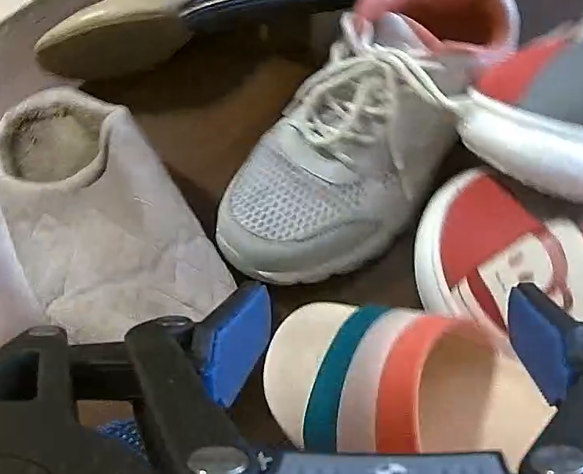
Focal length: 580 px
With the striped slide at pixel (405, 385) set to zero depth, the beige fleece-lined slipper at pixel (92, 221) sits at 11 centimeters.
Taking depth into account, the striped slide at pixel (405, 385) and the beige fleece-lined slipper at pixel (92, 221) are 21 centimeters apart.
The z-distance from the camera to the surface at (407, 273) is 36 centimeters.
Comparing the surface at (512, 244) and the surface at (30, 59), the smaller distance from the camera belongs to the surface at (512, 244).
Comparing the surface at (543, 349) and the surface at (498, 284), the more distant object is the surface at (498, 284).
Along the camera's viewing axis, the surface at (104, 197) is 35 centimeters out.
From the lens, the surface at (376, 237) is about 35 centimeters away.
The Euclidean distance from the surface at (104, 197) to the surface at (512, 244) measures 24 centimeters.
